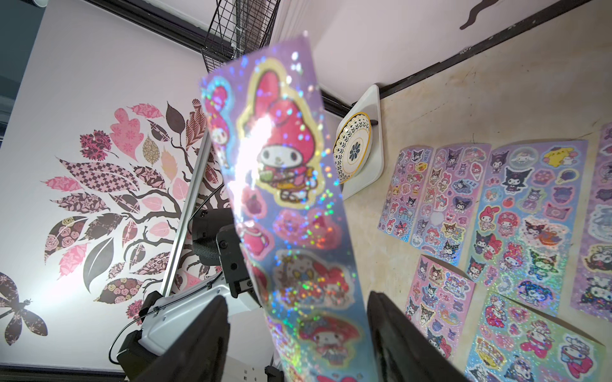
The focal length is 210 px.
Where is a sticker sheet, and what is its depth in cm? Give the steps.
Position in the image: (453, 185)
Edge pixels: (432, 255), (466, 144)
Span in pixels = sqrt((466 - 432)^2 + (255 - 144)^2) = 116 px
Actual span: about 17.0 cm
Distance from the camera = focal length * actual span / span in pixels = 210 * 17.0 / 116 = 30.8 cm
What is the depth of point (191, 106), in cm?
69.0
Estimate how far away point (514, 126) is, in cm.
28.1
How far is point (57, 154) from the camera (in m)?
0.604
